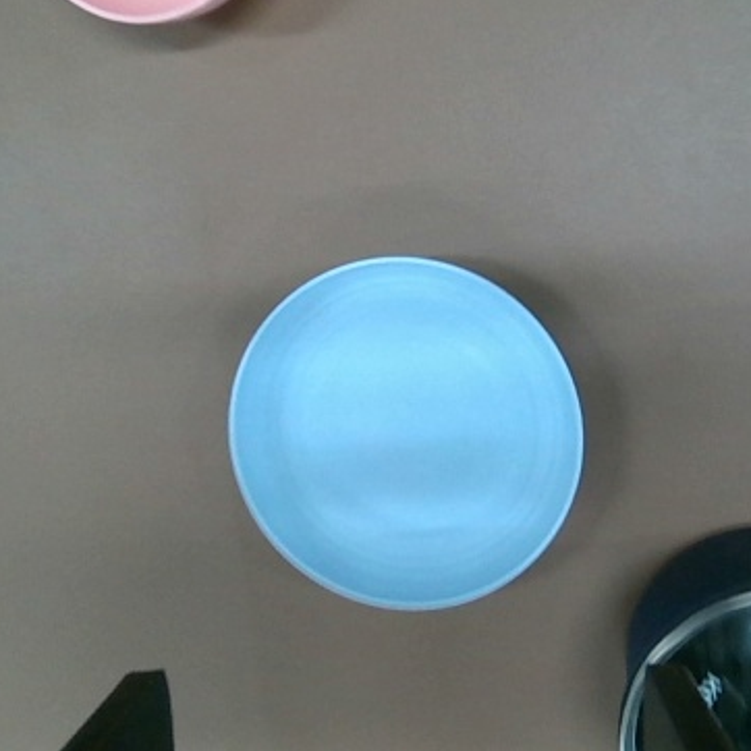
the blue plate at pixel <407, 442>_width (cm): 19.9
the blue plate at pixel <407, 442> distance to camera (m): 0.469
